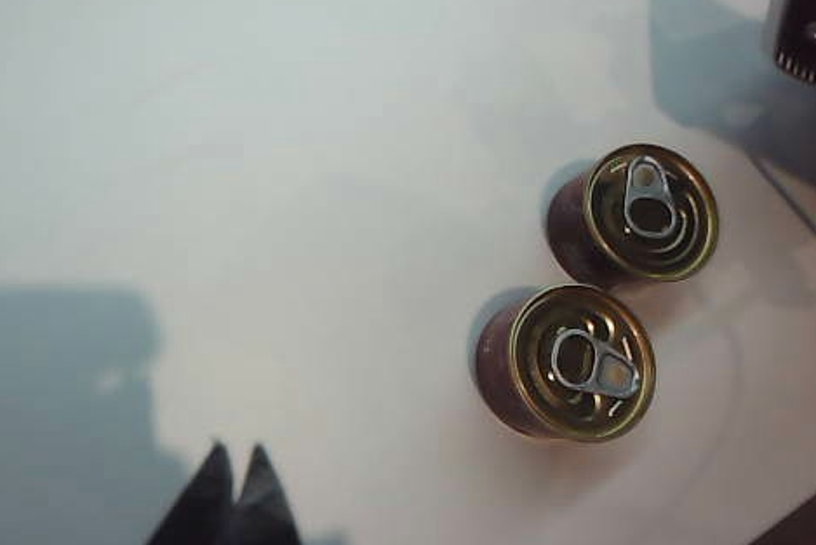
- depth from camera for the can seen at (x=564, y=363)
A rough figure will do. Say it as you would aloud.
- twenty-eight centimetres
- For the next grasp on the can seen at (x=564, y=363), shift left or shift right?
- right
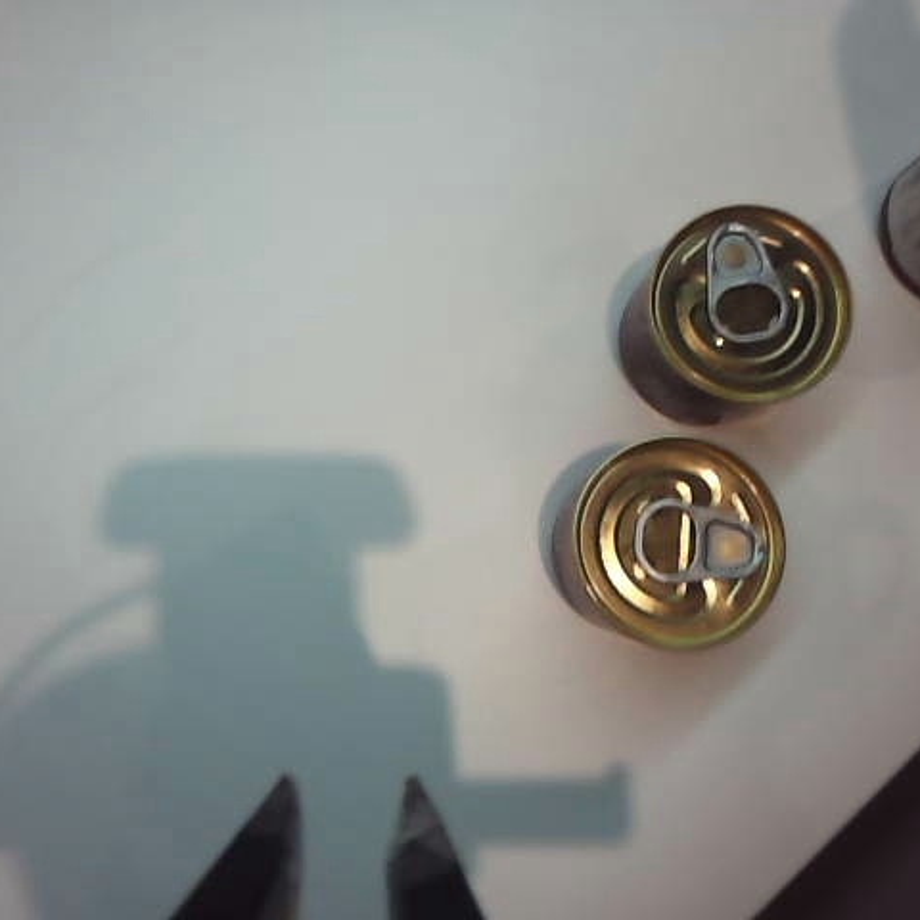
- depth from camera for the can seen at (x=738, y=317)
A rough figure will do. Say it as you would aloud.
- twenty-three centimetres
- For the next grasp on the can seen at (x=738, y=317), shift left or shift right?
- right
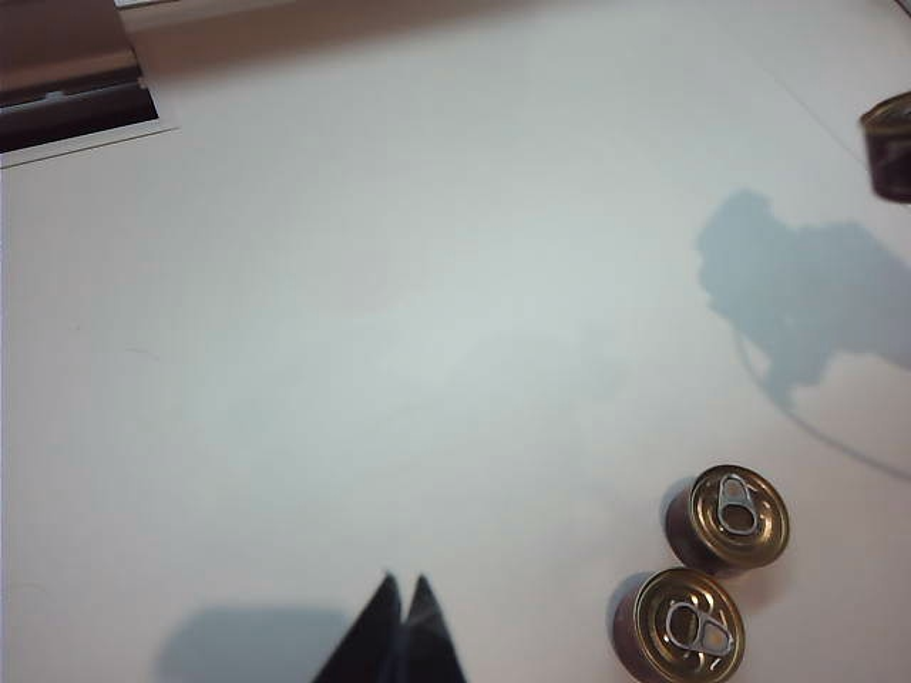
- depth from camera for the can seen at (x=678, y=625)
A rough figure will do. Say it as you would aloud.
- thirty-one centimetres
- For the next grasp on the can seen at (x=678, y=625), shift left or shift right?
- right
